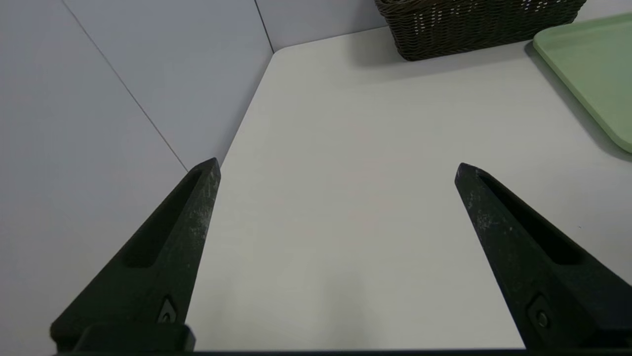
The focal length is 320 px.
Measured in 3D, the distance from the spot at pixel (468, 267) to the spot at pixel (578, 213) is 4.0 in.
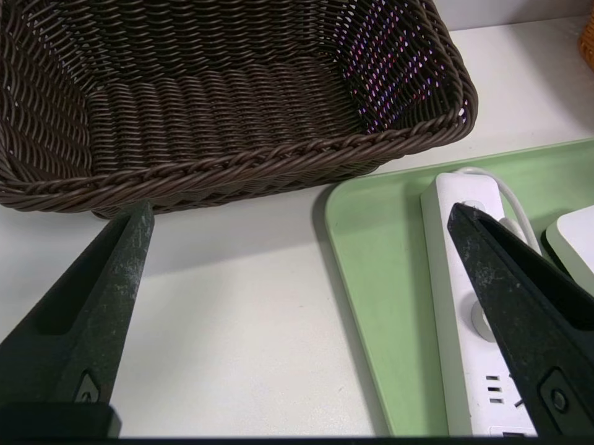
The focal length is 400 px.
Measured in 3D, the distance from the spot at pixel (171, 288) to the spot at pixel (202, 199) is 2.8 in.
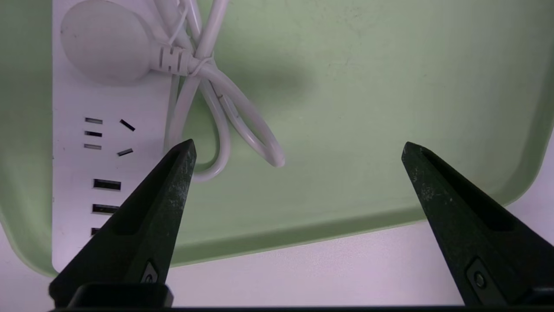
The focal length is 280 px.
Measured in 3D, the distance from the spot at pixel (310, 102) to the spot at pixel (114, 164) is 4.6 in.
